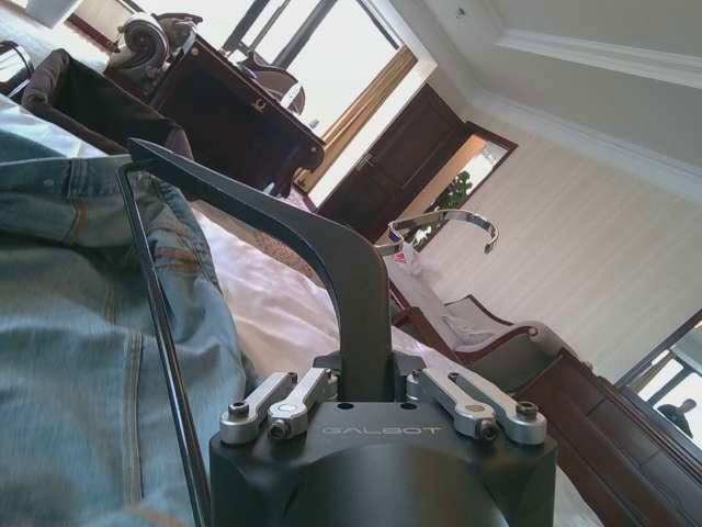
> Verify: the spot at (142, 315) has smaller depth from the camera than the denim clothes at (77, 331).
No
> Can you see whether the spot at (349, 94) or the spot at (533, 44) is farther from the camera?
spot at (349, 94)
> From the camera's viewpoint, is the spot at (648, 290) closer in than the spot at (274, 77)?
Yes
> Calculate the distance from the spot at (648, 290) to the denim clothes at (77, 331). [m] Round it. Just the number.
3.6
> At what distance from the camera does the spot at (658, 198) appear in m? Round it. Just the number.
3.3
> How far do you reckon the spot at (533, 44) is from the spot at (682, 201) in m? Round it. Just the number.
1.7
